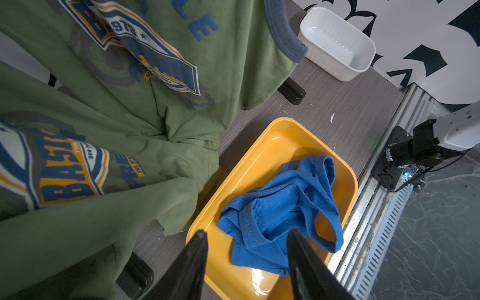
How far forward of the tool tip is the yellow tray at pixel (272,145), along the tool axis (inches)? Just the number.
13.3

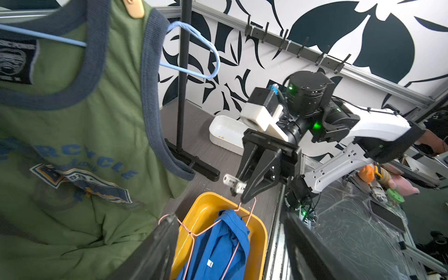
How far forward of the tool tip is the grey clothespin, along the tool axis (inches)? Just the number.
4.5

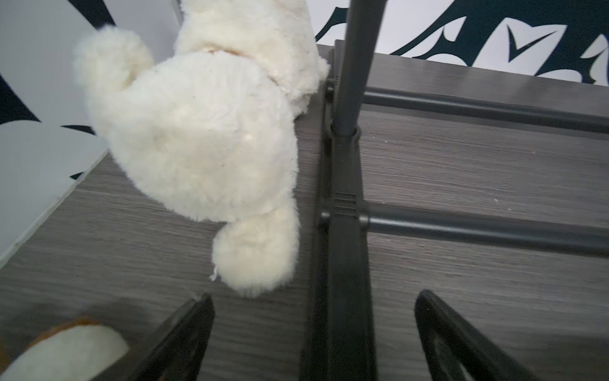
How far forward of the tool tip is the white plush toy, along the tool axis (inches)? Just the number.
1.8

